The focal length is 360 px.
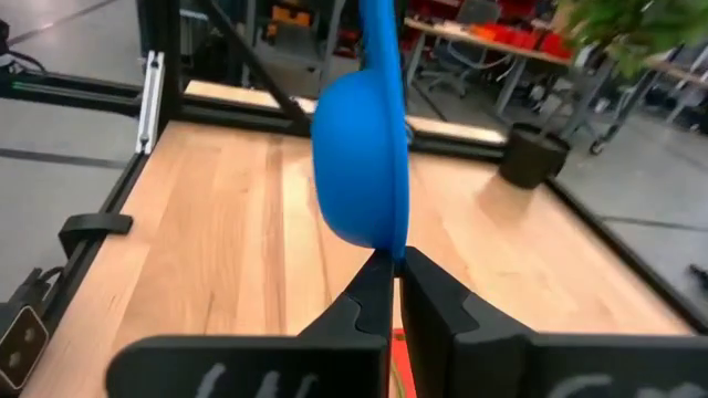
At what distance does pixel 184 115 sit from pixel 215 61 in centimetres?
227.3

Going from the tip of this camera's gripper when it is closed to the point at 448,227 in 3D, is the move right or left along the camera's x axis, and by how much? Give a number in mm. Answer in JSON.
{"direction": "right", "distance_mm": 126}

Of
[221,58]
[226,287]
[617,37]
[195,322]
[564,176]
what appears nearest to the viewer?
[195,322]

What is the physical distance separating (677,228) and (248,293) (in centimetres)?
337.4

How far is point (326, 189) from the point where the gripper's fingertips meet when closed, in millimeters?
30

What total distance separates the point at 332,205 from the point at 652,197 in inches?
150.06

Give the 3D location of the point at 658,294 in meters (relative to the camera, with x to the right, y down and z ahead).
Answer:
(0.435, 0.133, 0.511)

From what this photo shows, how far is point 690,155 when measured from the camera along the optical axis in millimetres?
4286

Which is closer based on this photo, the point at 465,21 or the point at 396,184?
the point at 396,184

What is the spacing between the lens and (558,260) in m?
0.52

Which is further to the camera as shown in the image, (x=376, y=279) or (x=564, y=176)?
(x=564, y=176)

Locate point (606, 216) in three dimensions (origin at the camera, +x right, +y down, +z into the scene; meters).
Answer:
(1.780, 0.102, 2.522)

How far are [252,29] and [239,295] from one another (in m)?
2.56

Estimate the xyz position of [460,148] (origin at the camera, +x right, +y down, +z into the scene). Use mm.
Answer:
(214, -107, 727)

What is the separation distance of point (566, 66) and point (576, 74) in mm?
126

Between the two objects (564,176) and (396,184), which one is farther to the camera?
(564,176)

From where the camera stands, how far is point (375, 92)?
9.5 centimetres

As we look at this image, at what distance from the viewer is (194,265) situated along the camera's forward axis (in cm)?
36.4

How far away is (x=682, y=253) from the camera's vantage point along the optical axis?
2.33 meters

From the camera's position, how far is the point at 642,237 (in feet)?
7.84

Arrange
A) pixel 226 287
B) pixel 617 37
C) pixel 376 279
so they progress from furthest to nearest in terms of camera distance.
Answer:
pixel 617 37, pixel 226 287, pixel 376 279

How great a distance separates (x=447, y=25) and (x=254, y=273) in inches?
134.54

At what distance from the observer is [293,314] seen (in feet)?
1.13

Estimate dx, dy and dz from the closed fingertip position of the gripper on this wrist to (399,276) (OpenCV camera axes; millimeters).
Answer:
(1, 1, -16)

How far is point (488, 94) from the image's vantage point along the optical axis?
4.09m

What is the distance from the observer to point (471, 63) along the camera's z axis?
3611 millimetres

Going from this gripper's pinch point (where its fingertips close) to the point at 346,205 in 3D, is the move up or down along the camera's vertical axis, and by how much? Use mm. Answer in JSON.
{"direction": "up", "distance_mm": 18}
